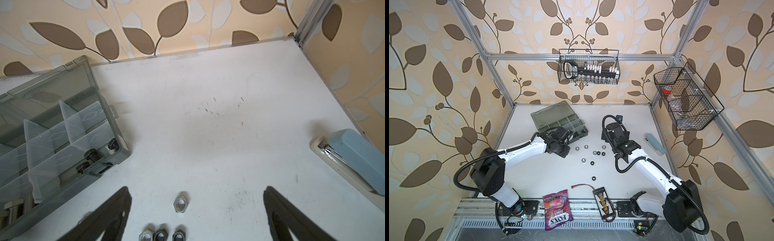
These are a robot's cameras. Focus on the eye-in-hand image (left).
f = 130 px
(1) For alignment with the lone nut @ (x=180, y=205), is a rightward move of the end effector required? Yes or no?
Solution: No
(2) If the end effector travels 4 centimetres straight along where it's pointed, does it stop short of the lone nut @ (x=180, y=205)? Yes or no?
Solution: Yes
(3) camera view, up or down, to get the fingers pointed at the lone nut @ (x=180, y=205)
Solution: down
